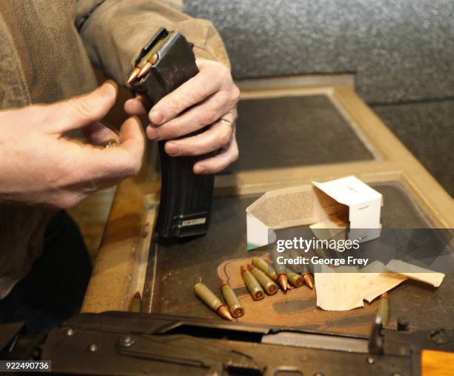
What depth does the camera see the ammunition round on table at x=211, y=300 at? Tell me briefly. Estimated at 703 mm.
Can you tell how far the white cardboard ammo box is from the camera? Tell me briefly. Approximately 789 mm.
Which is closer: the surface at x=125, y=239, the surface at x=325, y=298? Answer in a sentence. It looks like the surface at x=325, y=298 is nearer.
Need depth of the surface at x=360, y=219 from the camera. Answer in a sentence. The surface at x=360, y=219 sits about 758 mm away.
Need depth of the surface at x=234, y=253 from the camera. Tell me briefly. Around 780 mm.
